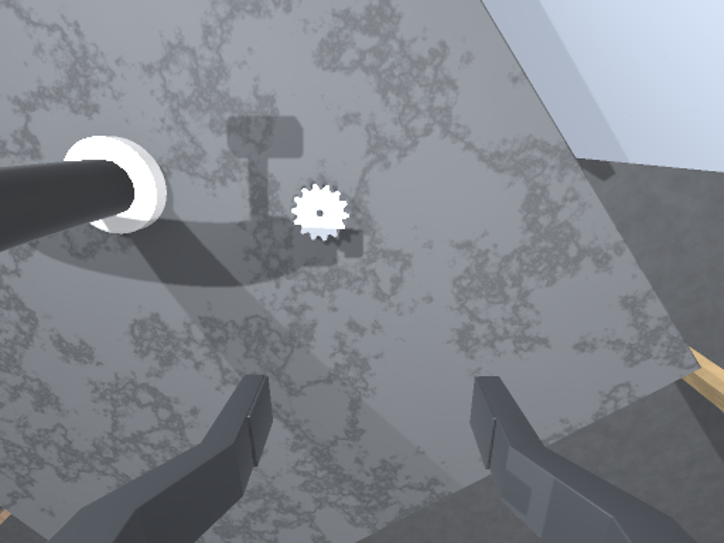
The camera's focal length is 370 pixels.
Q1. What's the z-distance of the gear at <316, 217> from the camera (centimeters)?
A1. Approximately 34.8cm.

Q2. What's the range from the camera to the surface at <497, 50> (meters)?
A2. Approximately 0.311m.

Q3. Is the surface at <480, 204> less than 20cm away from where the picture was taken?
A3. No.

